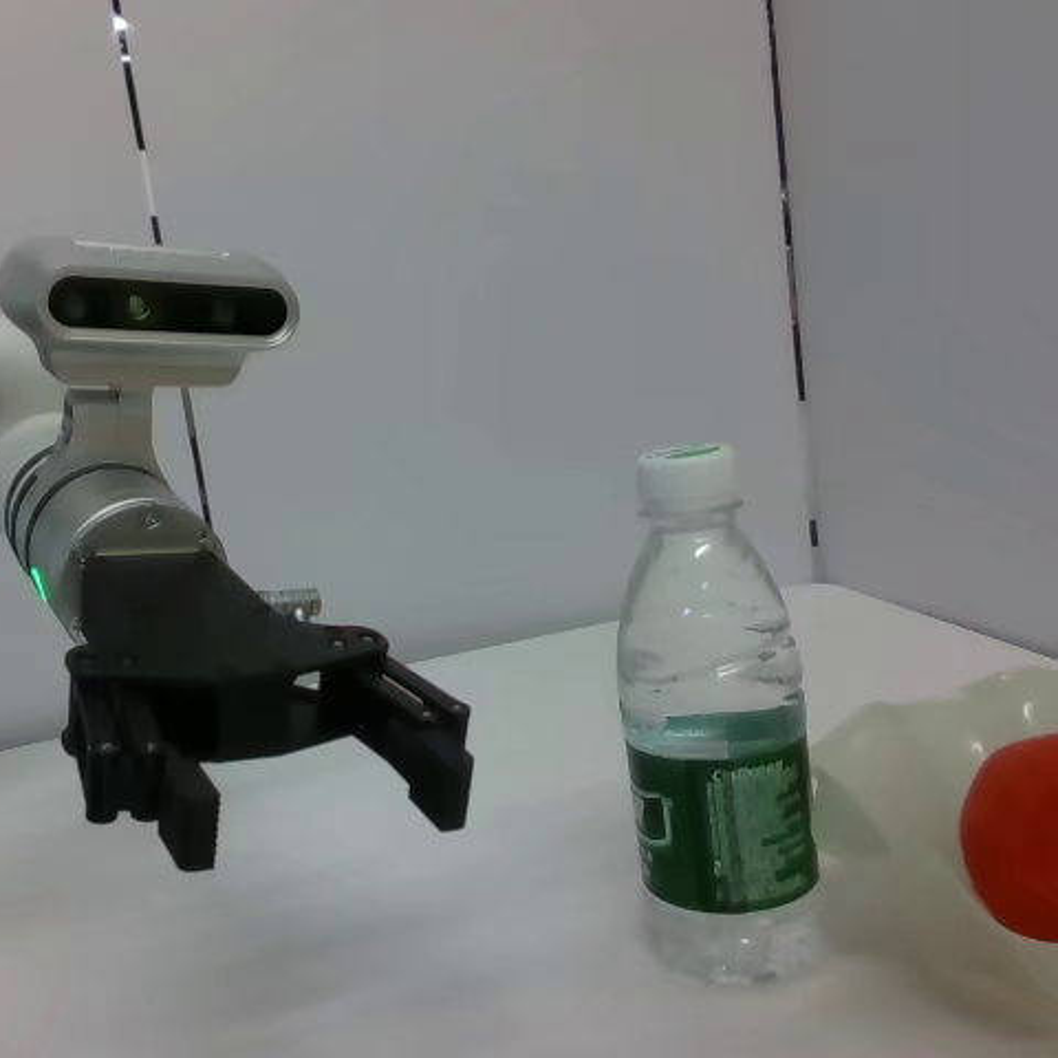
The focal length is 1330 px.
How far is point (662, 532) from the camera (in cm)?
43.8
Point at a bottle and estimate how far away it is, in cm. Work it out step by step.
Location: (708, 651)
Opposite edges: (690, 449), (736, 982)
Apparent span = sqrt((736 - 690)^2 + (982 - 449)^2) = 535 px
True span ≈ 18.2 cm
Depth = focal length * true span / apparent span = 1330 * 18.2 / 535 = 45.2 cm
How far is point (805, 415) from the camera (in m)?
0.905
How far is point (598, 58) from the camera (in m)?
0.838
